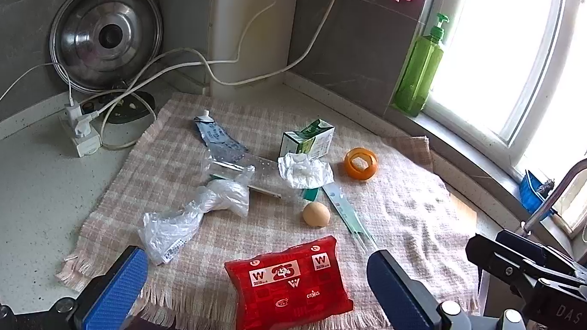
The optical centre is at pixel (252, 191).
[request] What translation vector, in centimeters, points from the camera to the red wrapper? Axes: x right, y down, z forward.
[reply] (3.5, 11.0, 25.5)
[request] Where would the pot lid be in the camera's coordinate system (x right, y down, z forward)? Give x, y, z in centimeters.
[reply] (-35.0, -33.2, 48.6)
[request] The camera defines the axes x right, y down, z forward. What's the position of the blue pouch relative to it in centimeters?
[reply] (-7.3, -8.0, 51.6)
